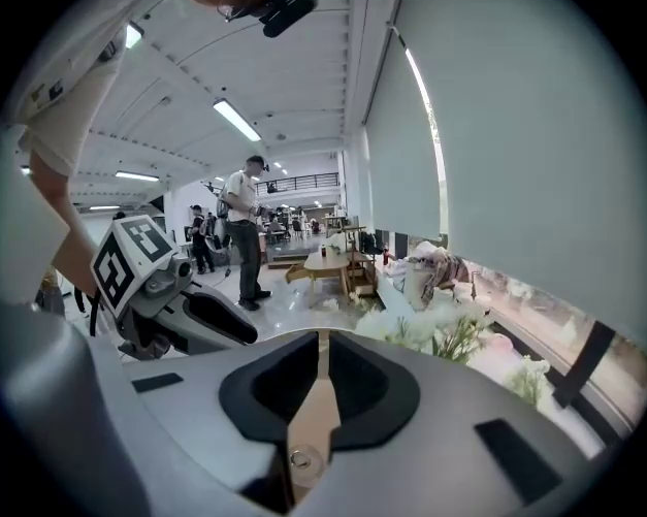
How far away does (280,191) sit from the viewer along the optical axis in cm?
453.2

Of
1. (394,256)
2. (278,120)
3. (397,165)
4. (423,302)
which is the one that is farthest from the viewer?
(278,120)

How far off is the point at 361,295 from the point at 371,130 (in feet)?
7.588

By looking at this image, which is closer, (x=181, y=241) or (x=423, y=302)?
(x=423, y=302)

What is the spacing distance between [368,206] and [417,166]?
150.4 cm

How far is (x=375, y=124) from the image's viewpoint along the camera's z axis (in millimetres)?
1631

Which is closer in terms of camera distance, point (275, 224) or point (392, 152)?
point (392, 152)

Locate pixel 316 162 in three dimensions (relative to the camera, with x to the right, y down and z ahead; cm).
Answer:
(-21.9, -287.4, 422.0)

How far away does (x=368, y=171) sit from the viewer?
2.301 metres

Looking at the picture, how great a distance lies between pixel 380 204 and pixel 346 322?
61.33 inches

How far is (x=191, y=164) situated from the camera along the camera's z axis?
9.464ft

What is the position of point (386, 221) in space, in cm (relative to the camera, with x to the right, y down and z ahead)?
(77.3, -45.6, 180.7)

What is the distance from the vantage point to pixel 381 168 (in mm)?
1738

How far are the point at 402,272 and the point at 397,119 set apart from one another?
1358mm

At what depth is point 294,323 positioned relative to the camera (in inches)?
58.61

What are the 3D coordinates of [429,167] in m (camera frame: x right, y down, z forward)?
(0.685, -0.584, 0.801)

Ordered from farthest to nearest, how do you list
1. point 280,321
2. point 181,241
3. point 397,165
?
point 181,241, point 280,321, point 397,165

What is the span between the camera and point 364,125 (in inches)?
83.26

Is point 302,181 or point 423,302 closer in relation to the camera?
point 423,302

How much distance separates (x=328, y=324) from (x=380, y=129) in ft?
7.545

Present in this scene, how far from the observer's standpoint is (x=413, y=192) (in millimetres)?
1073

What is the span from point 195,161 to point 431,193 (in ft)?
16.148

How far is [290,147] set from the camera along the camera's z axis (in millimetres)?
3135
